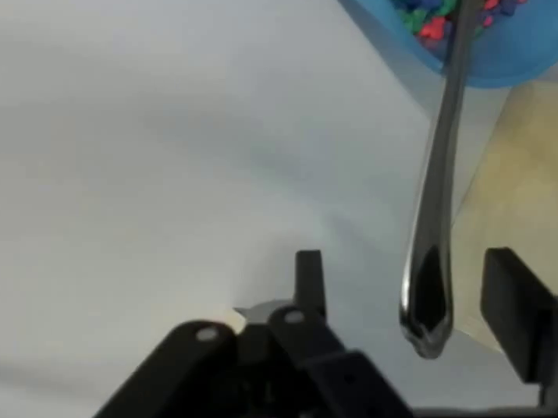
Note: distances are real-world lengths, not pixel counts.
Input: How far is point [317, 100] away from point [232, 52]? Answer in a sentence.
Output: It's about 4.5 centimeters.
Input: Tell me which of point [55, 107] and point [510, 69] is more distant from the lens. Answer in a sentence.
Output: Point [510, 69] is more distant.
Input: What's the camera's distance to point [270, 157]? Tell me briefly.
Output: Estimated at 22.0 centimeters.
